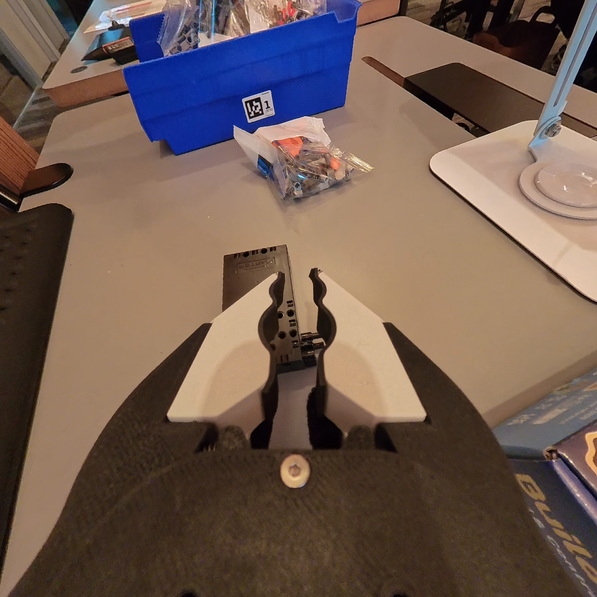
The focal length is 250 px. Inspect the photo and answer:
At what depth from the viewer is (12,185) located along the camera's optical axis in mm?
498

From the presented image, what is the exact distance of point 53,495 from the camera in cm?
16.4

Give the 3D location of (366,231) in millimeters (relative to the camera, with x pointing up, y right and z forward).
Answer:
(67, 68, 250)

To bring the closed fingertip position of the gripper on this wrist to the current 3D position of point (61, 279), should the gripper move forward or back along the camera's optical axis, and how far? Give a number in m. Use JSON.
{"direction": "forward", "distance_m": 0.112}

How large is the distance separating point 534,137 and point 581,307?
198mm

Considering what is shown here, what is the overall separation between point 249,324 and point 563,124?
0.443 metres

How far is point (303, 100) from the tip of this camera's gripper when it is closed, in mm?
334

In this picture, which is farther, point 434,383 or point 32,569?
point 434,383

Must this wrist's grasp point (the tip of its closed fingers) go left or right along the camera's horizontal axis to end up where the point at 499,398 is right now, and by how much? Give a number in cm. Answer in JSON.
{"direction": "right", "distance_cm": 13.0}

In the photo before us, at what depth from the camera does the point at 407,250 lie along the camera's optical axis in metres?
0.232

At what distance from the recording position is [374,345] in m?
0.085

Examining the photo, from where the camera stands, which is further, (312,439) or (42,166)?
(42,166)

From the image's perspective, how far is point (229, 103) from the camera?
1.079 feet

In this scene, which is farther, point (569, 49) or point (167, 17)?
point (167, 17)

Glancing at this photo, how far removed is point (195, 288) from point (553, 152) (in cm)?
39.4

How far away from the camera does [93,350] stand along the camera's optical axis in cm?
21.6

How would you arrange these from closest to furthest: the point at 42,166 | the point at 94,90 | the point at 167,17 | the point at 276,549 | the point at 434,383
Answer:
the point at 276,549, the point at 434,383, the point at 167,17, the point at 42,166, the point at 94,90

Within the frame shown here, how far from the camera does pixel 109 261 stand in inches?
10.62

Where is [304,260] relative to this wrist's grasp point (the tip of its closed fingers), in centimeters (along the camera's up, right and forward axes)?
(2.1, 0.5, 8.7)

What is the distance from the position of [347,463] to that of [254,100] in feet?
1.371

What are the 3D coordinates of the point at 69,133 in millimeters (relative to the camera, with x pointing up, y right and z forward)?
(292, -404, 443)

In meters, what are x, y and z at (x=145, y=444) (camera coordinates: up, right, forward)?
(-0.033, -0.035, 0.057)

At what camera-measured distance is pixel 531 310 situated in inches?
7.46

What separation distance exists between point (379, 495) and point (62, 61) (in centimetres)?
94.7

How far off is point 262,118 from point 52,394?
39.7cm

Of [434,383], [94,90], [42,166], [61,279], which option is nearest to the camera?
[434,383]

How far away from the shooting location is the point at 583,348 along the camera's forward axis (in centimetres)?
17.2
